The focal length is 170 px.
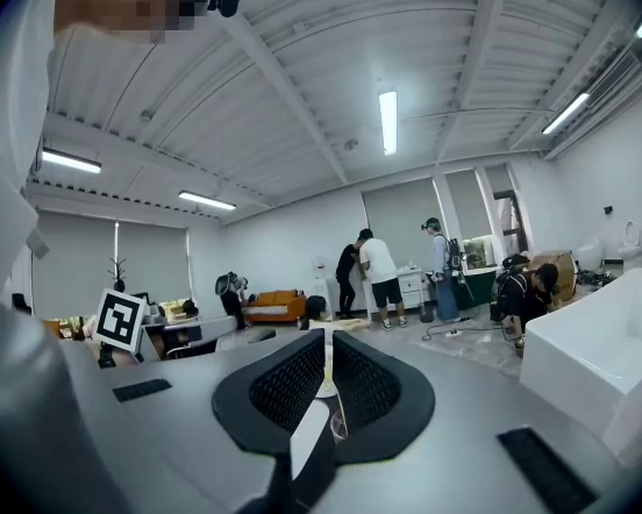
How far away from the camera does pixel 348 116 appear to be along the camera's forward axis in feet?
5.865

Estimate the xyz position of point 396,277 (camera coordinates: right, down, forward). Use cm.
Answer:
(102.9, 28.9, 229.8)

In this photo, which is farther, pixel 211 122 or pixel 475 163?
pixel 475 163

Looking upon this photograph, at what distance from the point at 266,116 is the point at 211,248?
148.68 inches

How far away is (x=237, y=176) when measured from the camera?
275.1cm

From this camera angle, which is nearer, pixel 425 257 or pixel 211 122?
pixel 211 122

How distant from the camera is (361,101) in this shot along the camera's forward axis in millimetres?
1547

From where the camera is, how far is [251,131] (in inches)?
71.33

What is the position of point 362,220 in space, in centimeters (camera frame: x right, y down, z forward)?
(82.8, -73.3, 341.4)

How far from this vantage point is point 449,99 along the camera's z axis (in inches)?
54.63

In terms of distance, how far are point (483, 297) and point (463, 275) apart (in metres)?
0.853

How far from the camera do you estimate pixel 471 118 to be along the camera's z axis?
63.89 inches

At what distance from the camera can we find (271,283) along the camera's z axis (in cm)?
410.1

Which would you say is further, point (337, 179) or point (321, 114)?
point (337, 179)

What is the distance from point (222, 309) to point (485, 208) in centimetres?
647.3

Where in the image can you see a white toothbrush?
[308,438]

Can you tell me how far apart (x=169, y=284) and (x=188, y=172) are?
272.1 cm

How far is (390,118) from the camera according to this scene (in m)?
1.453
